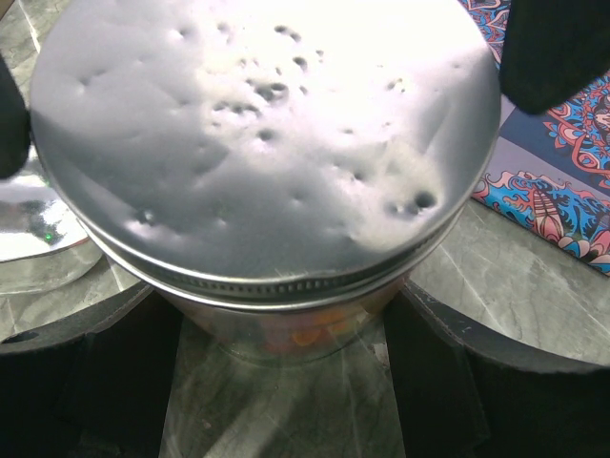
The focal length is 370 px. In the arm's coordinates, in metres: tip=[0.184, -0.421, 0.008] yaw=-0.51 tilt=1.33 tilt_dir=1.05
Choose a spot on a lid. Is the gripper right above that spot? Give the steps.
Lid: pixel (265, 142)
Where the gripper would land: (288, 275)
Offset right in the picture ≈ -0.004 m
Offset up in the picture ≈ -0.010 m (as if seen from straight overhead; perspective puts the point's pixel above the landing spot)
Picture right, in the arm's axes = (cos(yaw), sin(yaw)) = (cos(-0.51), sin(-0.51)) = (0.873, -0.488)
Picture up, in the arm's axes = (-sin(yaw), cos(yaw)) = (0.488, 0.873)
Move = offset right × picture right + offset up × picture up = -0.004 × (0.873, -0.488) + (-0.010) × (0.488, 0.873) = (-0.008, -0.007) m
Goal = tip + move = (0.184, -0.421) + (-0.008, -0.007) = (0.176, -0.428) m
Length of the move = √((-0.008)² + (-0.007)²) = 0.011 m
Lined up (within 0.02 m)? 0.011 < 0.02, so yes
